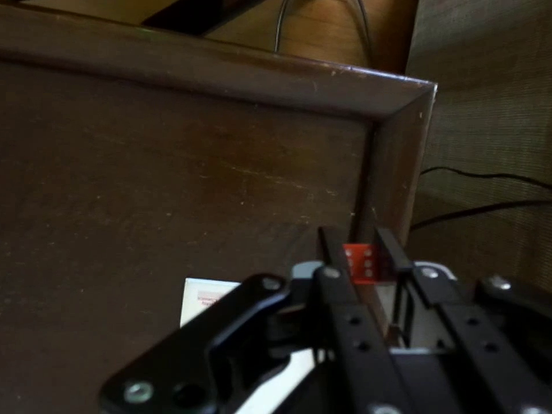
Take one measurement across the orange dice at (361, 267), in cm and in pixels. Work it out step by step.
True size ~ 1.6 cm
Endpoints: (359, 244), (364, 284)
Size in the image = sqrt((364 - 359)**2 + (284 - 244)**2) = 40 px
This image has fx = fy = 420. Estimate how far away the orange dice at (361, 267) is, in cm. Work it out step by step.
Depth = focal length * true size / size in the image = 420 * 1.6 / 40 = 16.8 cm
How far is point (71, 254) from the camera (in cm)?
30.4
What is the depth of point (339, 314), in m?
0.099
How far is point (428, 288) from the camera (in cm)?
11.7
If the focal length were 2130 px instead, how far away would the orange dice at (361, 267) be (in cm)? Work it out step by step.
Depth = focal length * true size / size in the image = 2130 * 1.6 / 40 = 85.2 cm
